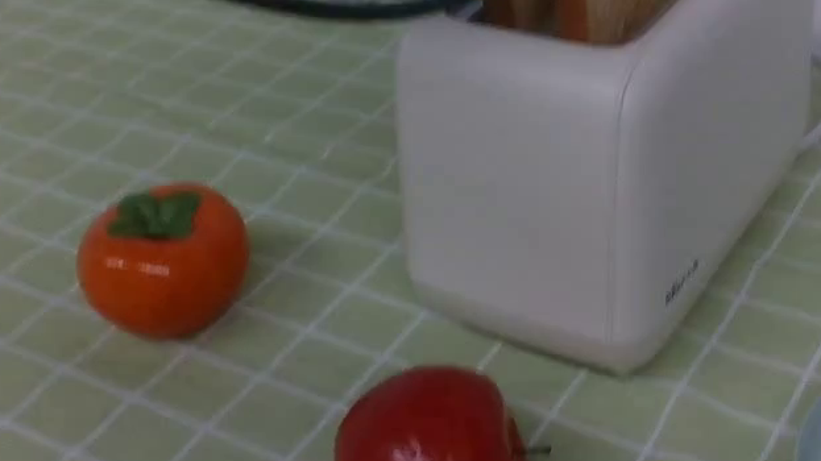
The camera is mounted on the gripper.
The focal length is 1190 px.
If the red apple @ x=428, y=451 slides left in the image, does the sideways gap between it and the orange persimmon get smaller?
yes
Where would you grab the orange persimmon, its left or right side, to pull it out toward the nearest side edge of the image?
left
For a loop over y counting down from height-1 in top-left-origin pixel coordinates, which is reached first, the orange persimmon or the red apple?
the red apple
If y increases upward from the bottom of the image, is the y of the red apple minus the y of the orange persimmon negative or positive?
negative
